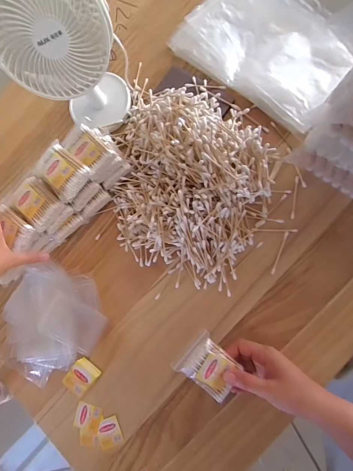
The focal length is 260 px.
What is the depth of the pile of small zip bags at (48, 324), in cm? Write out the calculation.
Opposite edges: (42, 263), (42, 387)
Actual size: about 21.0 cm
Size in the image = 387 - 263 = 124 px
Depth = focal length * actual size / size in the image = 260 * 21.0 / 124 = 44.0 cm
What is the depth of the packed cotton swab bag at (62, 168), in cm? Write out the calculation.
Opposite edges: (42, 155), (81, 189)
Actual size: about 7.8 cm
Size in the image = sqrt((81 - 42)^2 + (189 - 155)^2) = 52 px
Depth = focal length * actual size / size in the image = 260 * 7.8 / 52 = 39.0 cm
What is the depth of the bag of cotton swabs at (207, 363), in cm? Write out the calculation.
Opposite edges: (185, 352), (231, 392)
Actual size: about 8.2 cm
Size in the image = sqrt((231 - 185)^2 + (392 - 352)^2) = 61 px
Depth = focal length * actual size / size in the image = 260 * 8.2 / 61 = 35.0 cm
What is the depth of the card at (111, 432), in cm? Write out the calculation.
Opposite edges: (103, 418), (114, 448)
Actual size: about 5.0 cm
Size in the image = sqrt((114 - 103)^2 + (448 - 418)^2) = 32 px
Depth = focal length * actual size / size in the image = 260 * 5.0 / 32 = 40.6 cm
